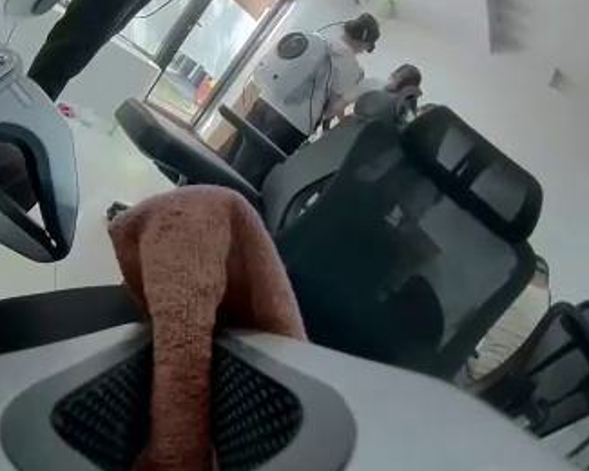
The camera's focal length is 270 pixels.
Tell me the distance from the viewpoint to point (289, 207). Roughly is fine. Say it as you would aloud. Thirty-six inches
how far away is point (86, 165) from the camera in this shot
Roughly is fine. Say it as you would aloud. Forty-two inches
Does point (305, 76) fall at a range of less than 83 inches from the camera? Reply YES or NO. YES
